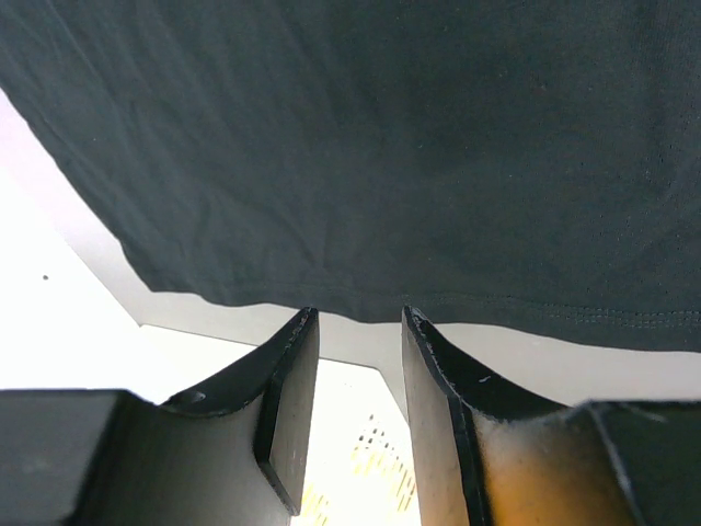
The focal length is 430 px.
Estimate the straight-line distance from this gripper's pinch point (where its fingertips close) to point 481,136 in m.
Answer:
0.08

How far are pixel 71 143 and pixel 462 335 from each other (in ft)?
0.97

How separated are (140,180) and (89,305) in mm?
258

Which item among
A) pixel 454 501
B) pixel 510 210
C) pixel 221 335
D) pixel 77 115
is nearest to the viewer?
pixel 454 501

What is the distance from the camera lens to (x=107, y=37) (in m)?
0.22

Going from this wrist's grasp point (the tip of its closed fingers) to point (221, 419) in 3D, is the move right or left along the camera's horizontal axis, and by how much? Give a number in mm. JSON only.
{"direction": "left", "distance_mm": 17}

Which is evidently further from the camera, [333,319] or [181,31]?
[333,319]

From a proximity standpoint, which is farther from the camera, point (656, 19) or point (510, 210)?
point (510, 210)

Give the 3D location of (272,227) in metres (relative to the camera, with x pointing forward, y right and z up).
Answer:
(0.258, -0.050, 0.022)

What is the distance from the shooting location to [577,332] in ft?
0.65

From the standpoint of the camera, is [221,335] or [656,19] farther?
[221,335]

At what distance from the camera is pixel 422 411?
9.6 centimetres

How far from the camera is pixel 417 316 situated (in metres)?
0.14

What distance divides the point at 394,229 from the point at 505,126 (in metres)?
0.07

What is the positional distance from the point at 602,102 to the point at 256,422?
0.14m

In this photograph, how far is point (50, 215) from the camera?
410 millimetres

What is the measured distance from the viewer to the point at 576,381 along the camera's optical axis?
230 mm

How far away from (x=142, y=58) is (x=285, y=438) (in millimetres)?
211

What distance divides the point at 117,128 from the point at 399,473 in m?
0.32

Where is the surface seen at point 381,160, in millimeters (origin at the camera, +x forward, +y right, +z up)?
(190, 11, 46)

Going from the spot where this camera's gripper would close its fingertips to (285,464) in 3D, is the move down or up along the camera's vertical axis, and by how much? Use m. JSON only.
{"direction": "down", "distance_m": 0.022}

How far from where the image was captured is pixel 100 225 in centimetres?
37.2

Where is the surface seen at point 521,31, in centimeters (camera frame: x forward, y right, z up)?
(13.3, 5.2, 7.3)

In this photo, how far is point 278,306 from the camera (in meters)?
0.33

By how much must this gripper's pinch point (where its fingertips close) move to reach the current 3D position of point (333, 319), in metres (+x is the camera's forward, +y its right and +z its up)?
(0.153, -0.017, -0.020)

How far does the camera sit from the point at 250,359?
9.8 centimetres

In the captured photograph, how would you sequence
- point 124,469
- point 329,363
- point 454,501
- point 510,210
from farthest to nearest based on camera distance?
point 329,363
point 510,210
point 454,501
point 124,469
